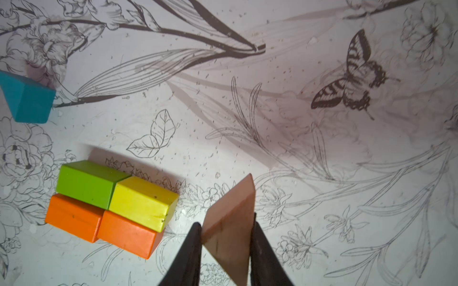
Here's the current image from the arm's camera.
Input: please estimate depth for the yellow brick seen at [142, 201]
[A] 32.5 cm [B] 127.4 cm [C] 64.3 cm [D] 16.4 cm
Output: [D] 16.4 cm
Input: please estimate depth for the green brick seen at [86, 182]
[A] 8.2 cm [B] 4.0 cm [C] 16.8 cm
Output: [C] 16.8 cm
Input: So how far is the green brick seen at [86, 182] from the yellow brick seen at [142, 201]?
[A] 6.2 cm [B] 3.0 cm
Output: [A] 6.2 cm
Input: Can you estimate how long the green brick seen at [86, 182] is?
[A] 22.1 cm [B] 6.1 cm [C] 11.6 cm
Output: [B] 6.1 cm
